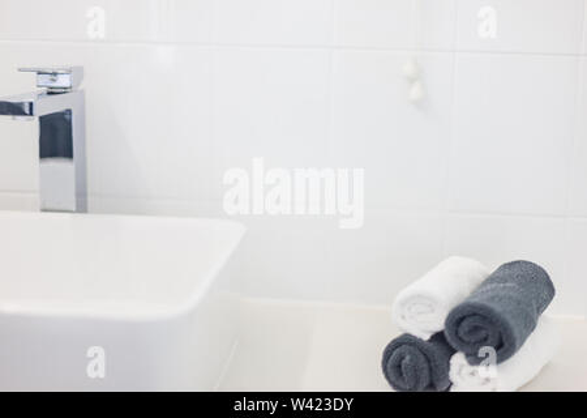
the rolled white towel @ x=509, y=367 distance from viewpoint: 1.90 meters
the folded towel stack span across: 0.27 meters
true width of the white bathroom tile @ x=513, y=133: 0.21 meters
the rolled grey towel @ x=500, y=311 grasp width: 0.10 meters
